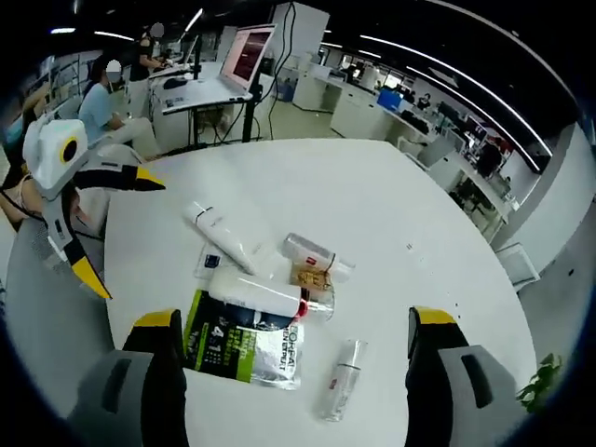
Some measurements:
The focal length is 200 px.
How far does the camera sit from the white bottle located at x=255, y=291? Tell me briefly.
Looks like 9.0 in.
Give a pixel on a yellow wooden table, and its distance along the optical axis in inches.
No yellow wooden table in view, so I can't say.
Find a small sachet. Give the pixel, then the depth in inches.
x=209, y=261, 11.0 in
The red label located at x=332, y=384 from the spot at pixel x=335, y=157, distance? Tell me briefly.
23.5 in
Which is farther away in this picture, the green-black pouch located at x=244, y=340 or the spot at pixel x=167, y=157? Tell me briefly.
The spot at pixel x=167, y=157 is the more distant one.
